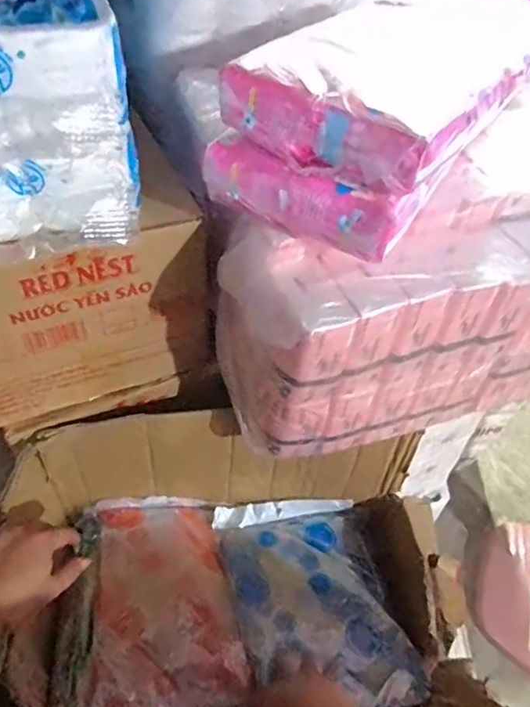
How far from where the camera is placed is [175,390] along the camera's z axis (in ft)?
2.320

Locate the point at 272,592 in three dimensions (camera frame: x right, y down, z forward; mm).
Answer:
(10, 320, 728)

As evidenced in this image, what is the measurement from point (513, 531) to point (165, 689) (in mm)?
1204

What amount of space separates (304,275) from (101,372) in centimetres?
29.3

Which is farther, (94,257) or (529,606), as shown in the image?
(529,606)

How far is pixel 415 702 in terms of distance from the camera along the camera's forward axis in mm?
641

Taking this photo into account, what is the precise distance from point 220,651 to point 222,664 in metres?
0.015

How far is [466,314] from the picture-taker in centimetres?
52.9

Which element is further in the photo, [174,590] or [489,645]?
[489,645]

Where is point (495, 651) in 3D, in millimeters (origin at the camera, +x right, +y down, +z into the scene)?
(588, 760, 1393)

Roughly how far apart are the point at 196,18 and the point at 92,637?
77.0 centimetres

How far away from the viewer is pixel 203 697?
62.6 centimetres

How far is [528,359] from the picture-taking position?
0.646m

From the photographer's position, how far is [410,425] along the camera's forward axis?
64.6 centimetres

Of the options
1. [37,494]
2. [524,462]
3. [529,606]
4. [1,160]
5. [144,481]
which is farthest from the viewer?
[524,462]

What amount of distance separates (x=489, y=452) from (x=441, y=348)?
1355 mm

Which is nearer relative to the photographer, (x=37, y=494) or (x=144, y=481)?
(x=37, y=494)

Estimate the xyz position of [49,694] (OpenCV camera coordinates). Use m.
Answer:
(-0.248, 0.392, 0.618)

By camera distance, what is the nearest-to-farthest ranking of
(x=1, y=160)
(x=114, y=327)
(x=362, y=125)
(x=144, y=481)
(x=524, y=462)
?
(x=362, y=125) → (x=1, y=160) → (x=114, y=327) → (x=144, y=481) → (x=524, y=462)

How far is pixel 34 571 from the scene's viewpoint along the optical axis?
505 mm

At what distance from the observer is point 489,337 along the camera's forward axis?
1.876 ft

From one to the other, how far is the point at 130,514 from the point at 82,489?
0.099 m

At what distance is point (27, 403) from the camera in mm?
625
